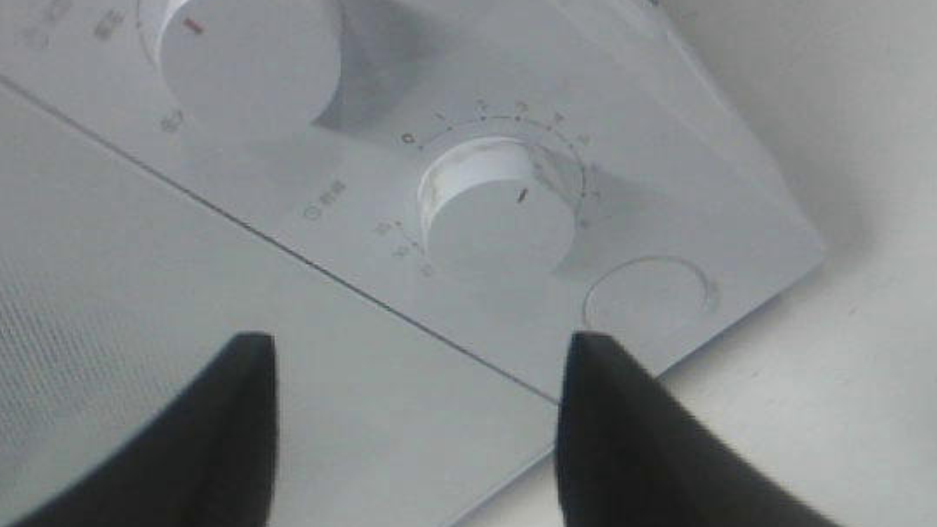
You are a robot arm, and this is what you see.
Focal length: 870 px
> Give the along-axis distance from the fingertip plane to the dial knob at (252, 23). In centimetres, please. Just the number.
7.0
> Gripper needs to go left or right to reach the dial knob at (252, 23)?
left
